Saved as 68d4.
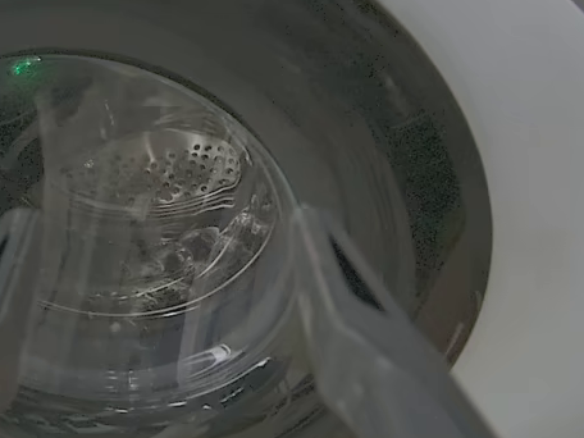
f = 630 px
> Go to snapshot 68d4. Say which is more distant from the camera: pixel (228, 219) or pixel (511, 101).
pixel (228, 219)
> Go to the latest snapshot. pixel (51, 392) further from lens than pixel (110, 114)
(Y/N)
Y
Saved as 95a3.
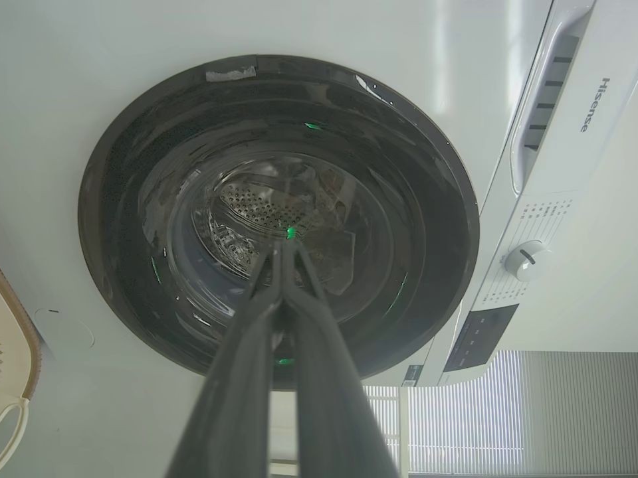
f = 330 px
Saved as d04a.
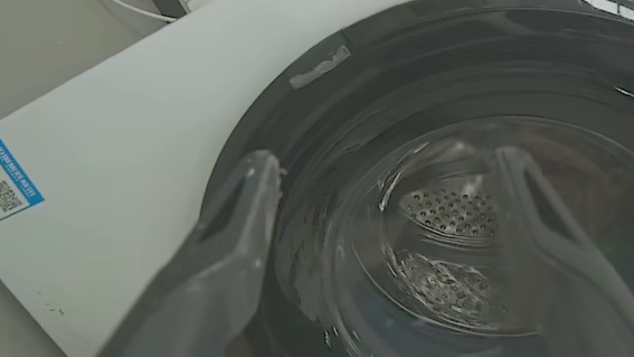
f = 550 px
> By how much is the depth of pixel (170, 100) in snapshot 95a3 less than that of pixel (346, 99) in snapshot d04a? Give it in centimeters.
7.2 centimetres
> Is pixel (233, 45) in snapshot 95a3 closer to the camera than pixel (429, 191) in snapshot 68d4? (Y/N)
Y
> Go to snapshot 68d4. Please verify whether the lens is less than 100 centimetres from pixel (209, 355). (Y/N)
Y
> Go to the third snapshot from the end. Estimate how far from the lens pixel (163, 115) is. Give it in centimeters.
around 40.6 centimetres
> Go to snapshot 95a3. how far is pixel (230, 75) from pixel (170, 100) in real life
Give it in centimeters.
around 6.7 centimetres
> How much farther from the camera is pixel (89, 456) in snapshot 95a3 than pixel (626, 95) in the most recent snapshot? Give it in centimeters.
38.4 centimetres
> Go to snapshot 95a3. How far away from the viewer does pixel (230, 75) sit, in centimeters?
around 29.2 centimetres
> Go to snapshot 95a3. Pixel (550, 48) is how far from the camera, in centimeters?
around 32.6 centimetres
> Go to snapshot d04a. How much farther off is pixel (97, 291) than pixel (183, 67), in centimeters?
around 14.1 centimetres
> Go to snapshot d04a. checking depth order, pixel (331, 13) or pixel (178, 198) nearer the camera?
pixel (331, 13)
